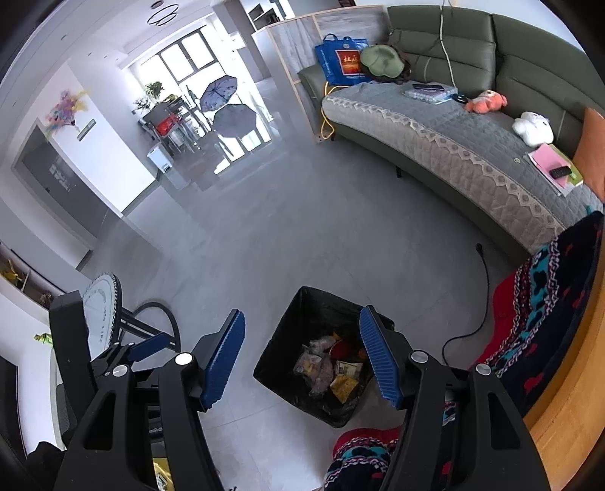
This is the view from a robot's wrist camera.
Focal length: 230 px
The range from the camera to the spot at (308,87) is 119.9 centimetres.
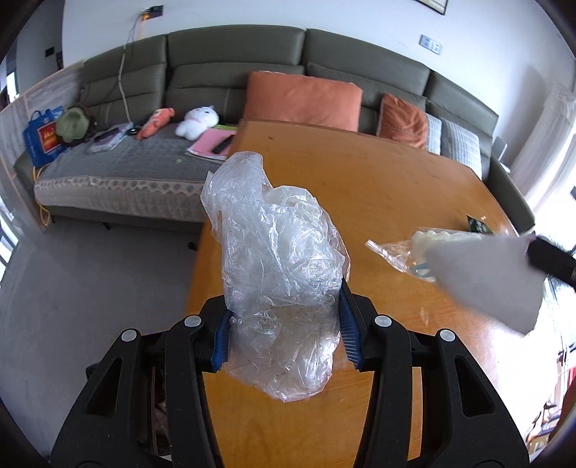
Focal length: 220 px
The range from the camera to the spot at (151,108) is 92.8 centimetres.
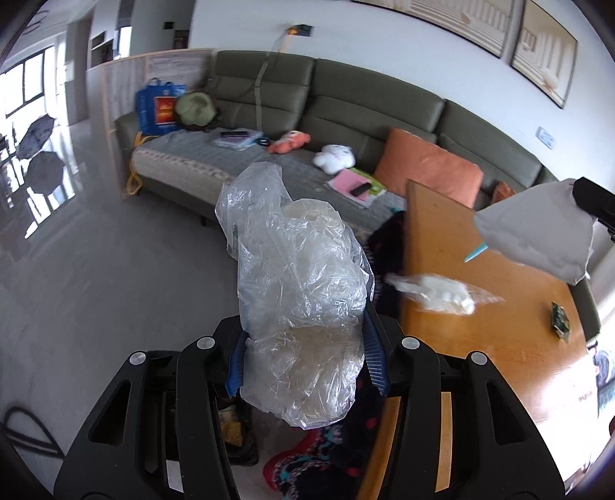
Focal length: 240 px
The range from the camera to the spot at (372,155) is 113.8 centimetres.
